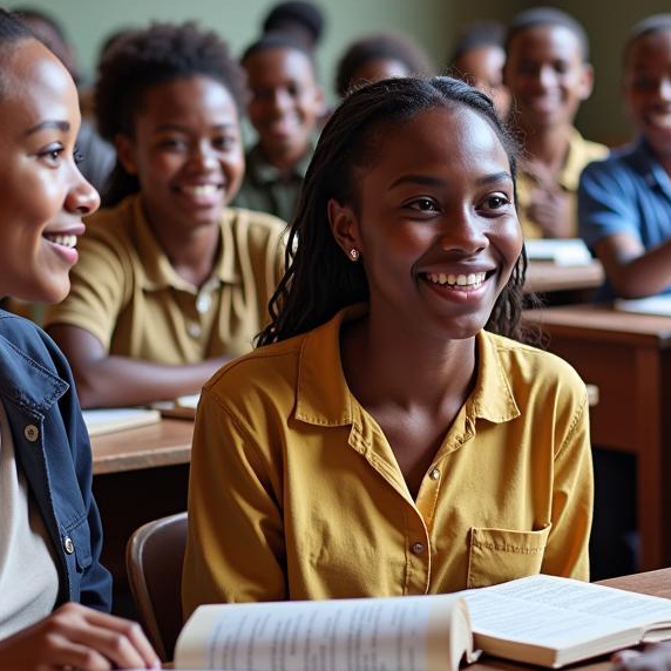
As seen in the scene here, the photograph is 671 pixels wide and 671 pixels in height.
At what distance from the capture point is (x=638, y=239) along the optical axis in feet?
13.9

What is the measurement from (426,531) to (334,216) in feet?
1.43

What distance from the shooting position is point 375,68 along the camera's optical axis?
5.46m

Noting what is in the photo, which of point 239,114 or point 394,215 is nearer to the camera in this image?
point 394,215

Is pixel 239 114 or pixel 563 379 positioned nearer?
pixel 563 379

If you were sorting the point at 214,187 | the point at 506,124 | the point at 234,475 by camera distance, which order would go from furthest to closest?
1. the point at 214,187
2. the point at 506,124
3. the point at 234,475

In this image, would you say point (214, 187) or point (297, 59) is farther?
point (297, 59)

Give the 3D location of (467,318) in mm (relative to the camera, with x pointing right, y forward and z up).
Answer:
(155, 1997, 20)

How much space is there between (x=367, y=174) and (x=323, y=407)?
1.03 feet

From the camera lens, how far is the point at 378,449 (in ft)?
6.40

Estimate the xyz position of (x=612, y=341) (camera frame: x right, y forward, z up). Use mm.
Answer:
(610, 3737, -14)

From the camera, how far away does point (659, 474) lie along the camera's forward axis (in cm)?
368

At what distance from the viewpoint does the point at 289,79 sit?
5042 mm

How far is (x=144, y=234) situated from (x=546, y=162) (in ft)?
7.80

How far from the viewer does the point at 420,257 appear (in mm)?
2010

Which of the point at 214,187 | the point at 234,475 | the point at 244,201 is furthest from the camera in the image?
the point at 244,201

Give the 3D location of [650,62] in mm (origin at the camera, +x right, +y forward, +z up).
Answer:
(829, 4451, 718)

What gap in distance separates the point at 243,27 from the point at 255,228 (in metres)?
4.84

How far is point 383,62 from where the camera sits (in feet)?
18.1

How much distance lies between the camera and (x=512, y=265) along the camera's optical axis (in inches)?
82.0

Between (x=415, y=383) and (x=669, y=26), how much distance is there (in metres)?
2.78

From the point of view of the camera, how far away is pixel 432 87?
6.97 ft

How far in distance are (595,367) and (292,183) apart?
4.61ft
